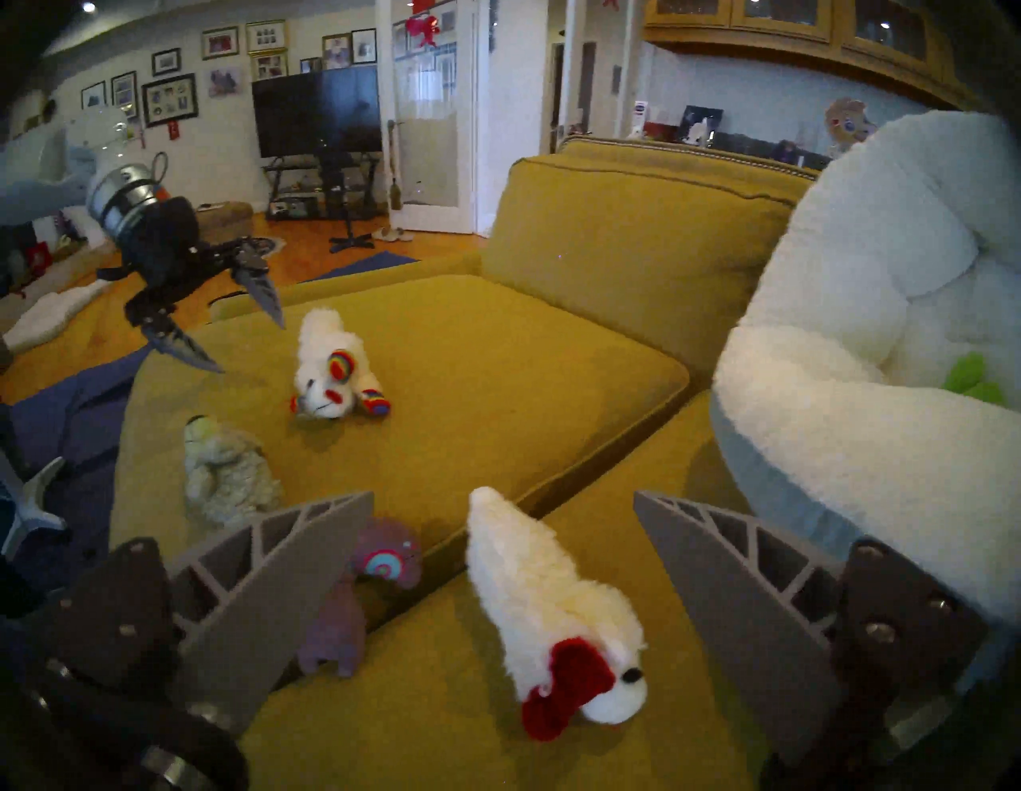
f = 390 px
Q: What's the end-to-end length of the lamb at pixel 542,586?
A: Roughly 130 millimetres.
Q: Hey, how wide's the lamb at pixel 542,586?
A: Roughly 72 millimetres.
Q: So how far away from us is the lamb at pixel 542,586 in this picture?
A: Roughly 212 millimetres.
